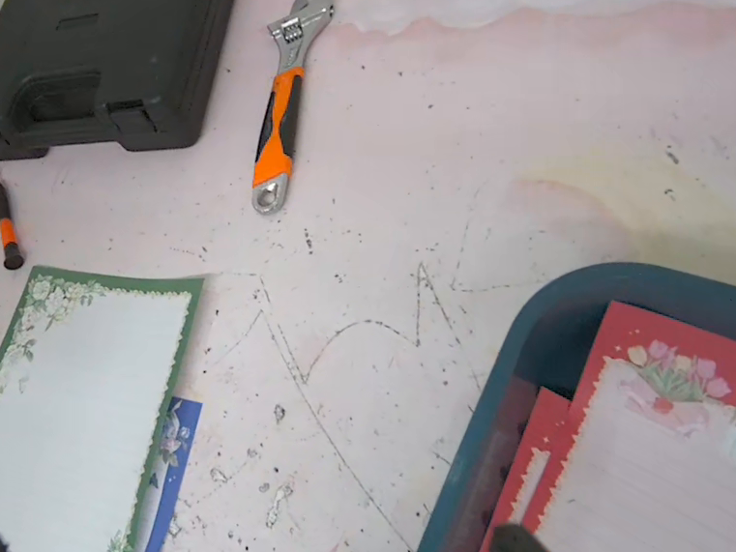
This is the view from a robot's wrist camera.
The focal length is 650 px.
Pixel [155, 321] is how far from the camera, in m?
Its depth is about 0.45 metres.
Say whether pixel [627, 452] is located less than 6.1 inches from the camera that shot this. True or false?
False
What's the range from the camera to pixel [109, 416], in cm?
It's roughly 43 centimetres from the lens.
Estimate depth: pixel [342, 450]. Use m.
Close to 0.39 metres.
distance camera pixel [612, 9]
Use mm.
It's 467 millimetres away.
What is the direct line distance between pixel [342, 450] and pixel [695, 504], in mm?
They're about 166 millimetres apart.
